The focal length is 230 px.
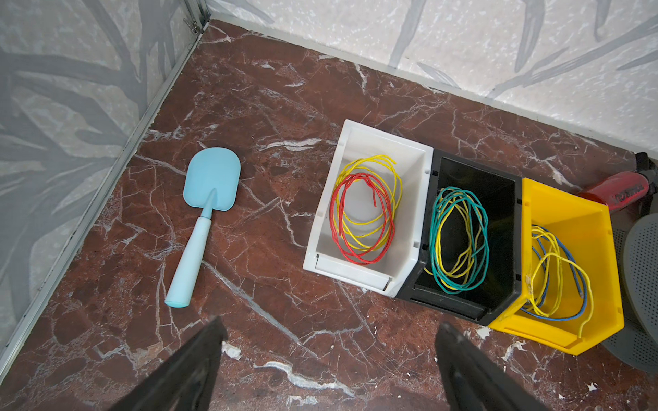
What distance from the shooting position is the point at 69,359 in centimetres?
26.3

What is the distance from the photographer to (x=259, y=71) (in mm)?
403

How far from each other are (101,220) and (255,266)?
21.3cm

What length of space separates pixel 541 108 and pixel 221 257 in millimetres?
630

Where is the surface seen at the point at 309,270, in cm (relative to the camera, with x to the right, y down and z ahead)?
(-2.5, 8.5, 31.7)

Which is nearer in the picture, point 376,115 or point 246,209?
point 246,209

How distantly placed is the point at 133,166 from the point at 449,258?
0.475 metres

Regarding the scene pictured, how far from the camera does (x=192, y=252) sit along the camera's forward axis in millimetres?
286

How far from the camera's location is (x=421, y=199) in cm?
28.0

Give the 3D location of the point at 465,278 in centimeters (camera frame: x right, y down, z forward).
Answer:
(19.1, 9.6, 31.9)

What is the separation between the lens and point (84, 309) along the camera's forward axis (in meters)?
0.278

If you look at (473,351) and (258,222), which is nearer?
(473,351)

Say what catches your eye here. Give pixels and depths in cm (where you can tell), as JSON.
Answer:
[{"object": "thin bright yellow cables", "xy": [399, 185]}, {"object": "red-brown marble tabletop", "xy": [284, 106], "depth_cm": 38.8}, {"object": "red wire", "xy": [331, 218]}, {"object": "thin blue wire", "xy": [548, 319]}, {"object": "teal wire", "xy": [432, 238]}, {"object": "light blue plastic scoop", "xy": [210, 188], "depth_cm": 31.9}]

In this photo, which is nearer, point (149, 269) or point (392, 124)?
point (149, 269)

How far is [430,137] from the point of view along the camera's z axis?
1.311 ft

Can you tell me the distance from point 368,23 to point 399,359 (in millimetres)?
496

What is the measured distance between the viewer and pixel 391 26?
39.9cm

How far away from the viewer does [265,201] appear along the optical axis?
337mm
